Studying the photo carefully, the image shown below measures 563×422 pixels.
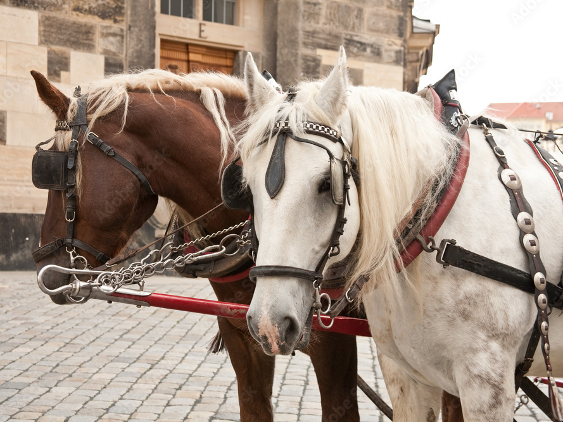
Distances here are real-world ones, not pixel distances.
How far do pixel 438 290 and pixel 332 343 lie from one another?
2.81 feet

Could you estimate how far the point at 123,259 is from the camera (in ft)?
8.64

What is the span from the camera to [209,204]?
2.58 m

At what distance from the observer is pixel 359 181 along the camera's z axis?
175 centimetres

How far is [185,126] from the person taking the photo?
255cm

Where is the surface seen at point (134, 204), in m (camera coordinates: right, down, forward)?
(-0.59, -0.03, 2.48)

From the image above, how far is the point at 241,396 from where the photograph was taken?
274 centimetres

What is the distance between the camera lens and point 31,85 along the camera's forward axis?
7.99 metres

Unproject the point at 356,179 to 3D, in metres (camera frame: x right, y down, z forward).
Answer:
(0.21, -0.09, 1.74)

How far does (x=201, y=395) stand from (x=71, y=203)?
7.28 feet

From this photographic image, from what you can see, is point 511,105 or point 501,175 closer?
point 501,175

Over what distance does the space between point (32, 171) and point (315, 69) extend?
7.49m

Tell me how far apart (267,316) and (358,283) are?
0.39m

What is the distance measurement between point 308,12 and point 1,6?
169 inches

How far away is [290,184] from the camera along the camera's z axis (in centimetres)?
163

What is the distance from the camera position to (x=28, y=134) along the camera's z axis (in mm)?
7941

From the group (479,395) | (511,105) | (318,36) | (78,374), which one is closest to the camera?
(479,395)

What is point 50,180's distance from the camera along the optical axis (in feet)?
7.93

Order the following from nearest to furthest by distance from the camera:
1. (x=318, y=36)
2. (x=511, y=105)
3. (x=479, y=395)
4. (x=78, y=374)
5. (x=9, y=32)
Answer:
(x=479, y=395) → (x=78, y=374) → (x=9, y=32) → (x=318, y=36) → (x=511, y=105)

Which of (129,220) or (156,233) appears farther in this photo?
(156,233)

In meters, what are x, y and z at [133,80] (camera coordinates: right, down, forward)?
(-0.64, -0.57, 2.66)

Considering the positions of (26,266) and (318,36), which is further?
(318,36)

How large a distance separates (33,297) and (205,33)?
4639 millimetres
